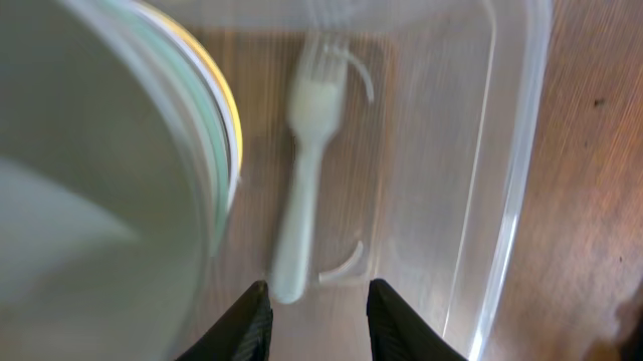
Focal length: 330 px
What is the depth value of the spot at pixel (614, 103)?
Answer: 195 mm.
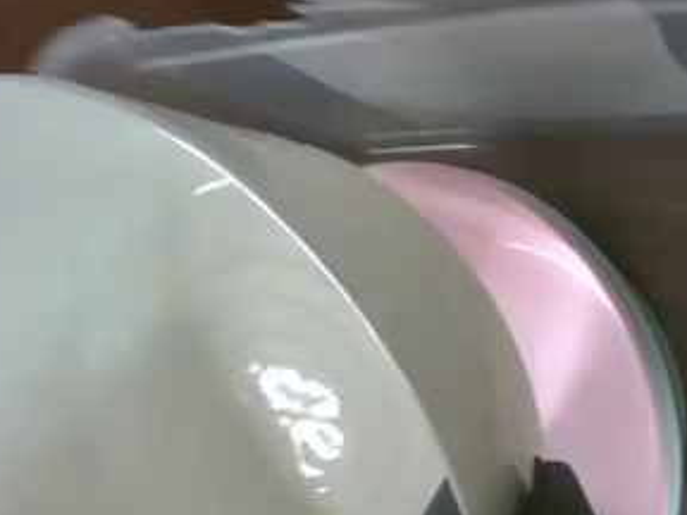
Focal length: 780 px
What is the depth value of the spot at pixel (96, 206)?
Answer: 143 mm.
